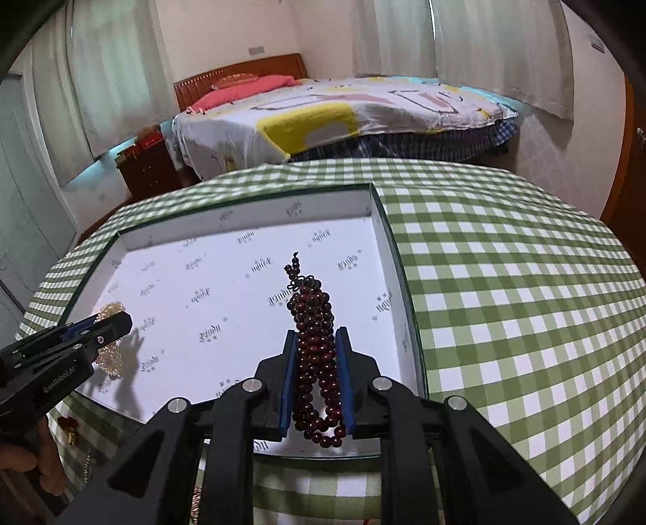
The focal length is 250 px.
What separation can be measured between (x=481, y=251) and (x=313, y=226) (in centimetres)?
15.9

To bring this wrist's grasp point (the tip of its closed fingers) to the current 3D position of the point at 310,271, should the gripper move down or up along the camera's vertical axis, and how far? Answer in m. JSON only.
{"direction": "up", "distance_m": 0.041}

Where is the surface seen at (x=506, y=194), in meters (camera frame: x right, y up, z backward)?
(0.288, 0.125, -0.274)

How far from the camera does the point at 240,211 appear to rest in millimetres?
238

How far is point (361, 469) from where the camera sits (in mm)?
96

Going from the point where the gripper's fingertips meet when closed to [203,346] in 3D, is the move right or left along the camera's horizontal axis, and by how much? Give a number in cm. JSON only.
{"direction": "left", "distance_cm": 8.1}

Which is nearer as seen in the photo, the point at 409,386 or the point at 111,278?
the point at 409,386

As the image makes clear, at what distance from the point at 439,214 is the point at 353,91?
0.749 meters

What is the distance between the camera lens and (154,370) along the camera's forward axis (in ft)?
0.486

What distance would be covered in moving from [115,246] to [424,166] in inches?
18.96

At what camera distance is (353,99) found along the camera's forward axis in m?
0.485

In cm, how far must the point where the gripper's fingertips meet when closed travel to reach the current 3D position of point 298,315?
2.0

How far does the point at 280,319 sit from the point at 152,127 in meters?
2.232

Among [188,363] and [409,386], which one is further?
[188,363]

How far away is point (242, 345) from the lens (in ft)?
0.513

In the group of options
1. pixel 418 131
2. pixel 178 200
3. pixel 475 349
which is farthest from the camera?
pixel 418 131

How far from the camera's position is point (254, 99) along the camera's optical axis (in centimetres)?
123.7

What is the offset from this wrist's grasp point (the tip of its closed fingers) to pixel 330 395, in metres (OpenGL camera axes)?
(0.006, -0.018, 0.026)

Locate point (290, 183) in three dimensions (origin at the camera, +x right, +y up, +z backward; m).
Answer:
(-0.036, 0.138, -0.344)

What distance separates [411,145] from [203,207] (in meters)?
0.594

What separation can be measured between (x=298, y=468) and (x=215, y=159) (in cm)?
82.1

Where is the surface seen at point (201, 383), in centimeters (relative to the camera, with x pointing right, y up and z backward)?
(-7.5, -7.0, -13.9)

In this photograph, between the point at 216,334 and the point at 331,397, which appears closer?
the point at 331,397

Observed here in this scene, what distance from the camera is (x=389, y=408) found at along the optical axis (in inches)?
2.45

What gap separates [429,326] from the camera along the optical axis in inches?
5.79

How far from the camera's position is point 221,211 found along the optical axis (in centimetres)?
23.8

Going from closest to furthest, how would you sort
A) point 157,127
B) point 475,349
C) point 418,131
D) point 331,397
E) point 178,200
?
point 331,397
point 475,349
point 178,200
point 418,131
point 157,127
